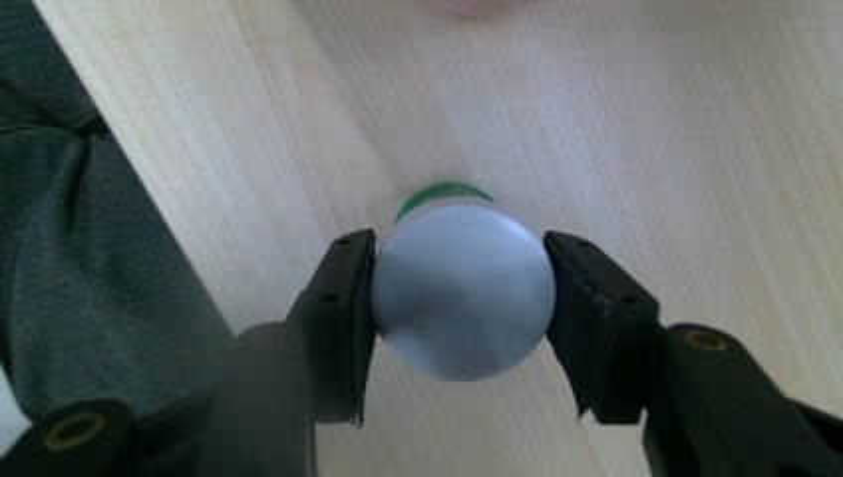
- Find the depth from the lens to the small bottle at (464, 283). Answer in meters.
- ~0.087 m
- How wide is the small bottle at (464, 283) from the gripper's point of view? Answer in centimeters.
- ~3.8 cm
